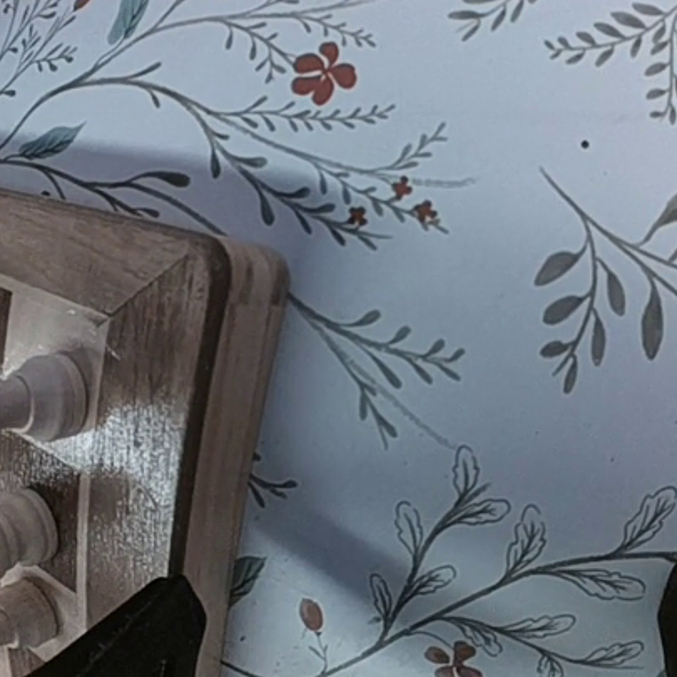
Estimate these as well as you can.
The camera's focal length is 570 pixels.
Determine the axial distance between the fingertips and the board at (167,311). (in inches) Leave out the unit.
0.9

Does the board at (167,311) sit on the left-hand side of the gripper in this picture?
yes

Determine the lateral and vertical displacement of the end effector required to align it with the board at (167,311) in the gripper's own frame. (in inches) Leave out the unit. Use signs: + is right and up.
-1.8, 1.9

